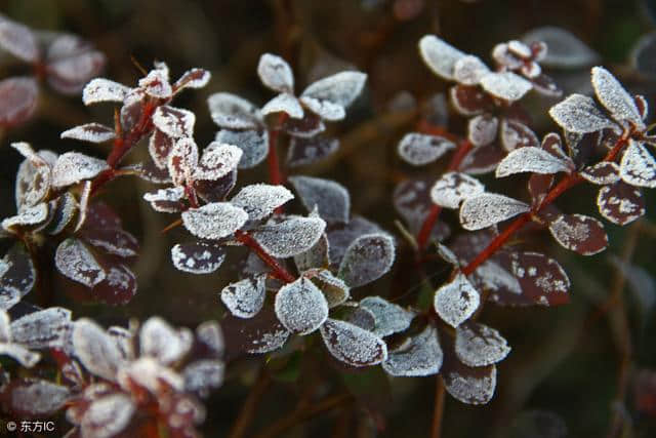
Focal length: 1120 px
[request] Along the viewing direction, how far away is the frost-covered leaf seen at (531, 162)? Roughly is fine.
[reply] Roughly 30 centimeters
[request] Along the viewing direction, how far away is the surface at (335, 198)? Roughly is fine.
[reply] Roughly 36 centimeters
[request] Along the viewing direction, how far away is the surface at (7, 110)? Roughly is fine.
[reply] Roughly 39 centimeters
[request] Along the viewing direction, how far away is the surface at (89, 356)? Roughly is fine.
[reply] Roughly 26 centimeters
